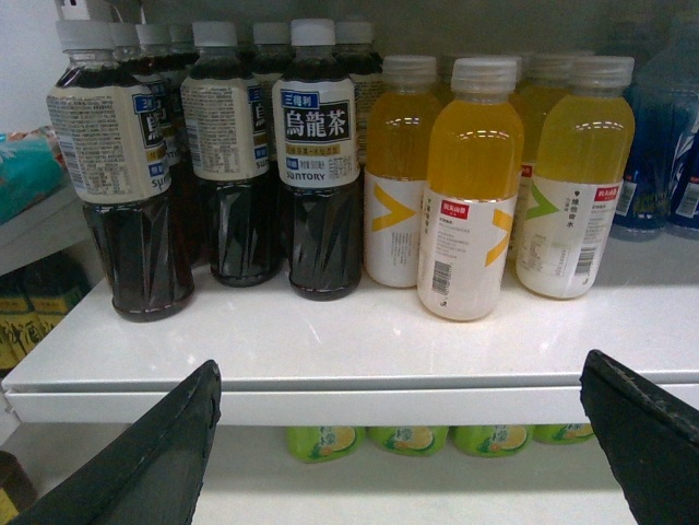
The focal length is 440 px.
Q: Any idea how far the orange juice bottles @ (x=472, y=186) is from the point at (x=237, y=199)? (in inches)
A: 7.1
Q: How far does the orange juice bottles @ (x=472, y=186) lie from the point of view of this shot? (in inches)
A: 11.4
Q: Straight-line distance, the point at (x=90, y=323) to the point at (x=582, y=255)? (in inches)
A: 15.4
